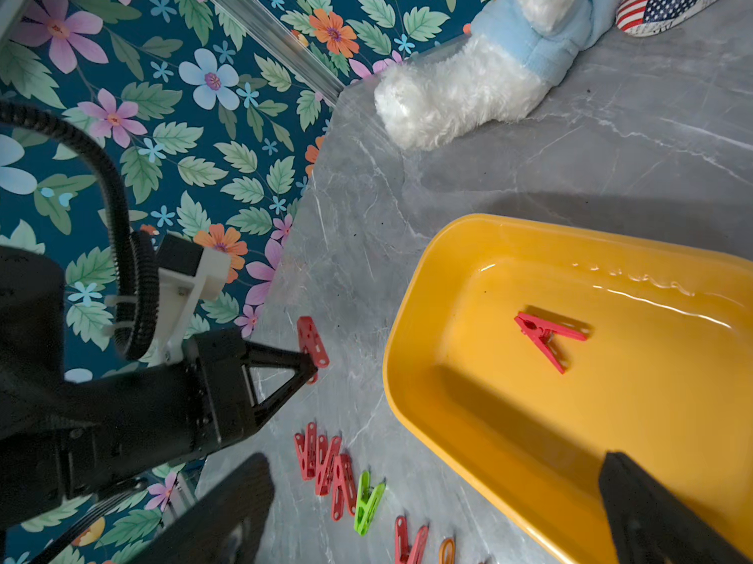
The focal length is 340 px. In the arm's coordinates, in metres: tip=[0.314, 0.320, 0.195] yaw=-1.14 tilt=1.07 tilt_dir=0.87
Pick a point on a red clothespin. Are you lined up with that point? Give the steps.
Red clothespin: pixel (538, 329)
Where the gripper would land if lowered vertically: (595, 463)
Error right in the image: about -0.022 m
Error up in the image: about 0.087 m
Image right, in the arm's axes = (cos(yaw), sin(yaw)) = (cos(-1.14), sin(-1.14)) = (0.418, -0.909)
Image up, in the arm's axes = (-sin(yaw), cos(yaw)) = (0.909, 0.418)
Move = error right * image right + error up * image up = -0.022 * (0.418, -0.909) + 0.087 * (0.909, 0.418) = (0.070, 0.056) m
Goal = tip + move = (0.314, 0.320) + (0.070, 0.056) = (0.384, 0.376) m
Length of the move = sqrt(0.070^2 + 0.056^2) = 0.090 m
Lined up (within 0.02 m)? 0.090 >= 0.02, so no
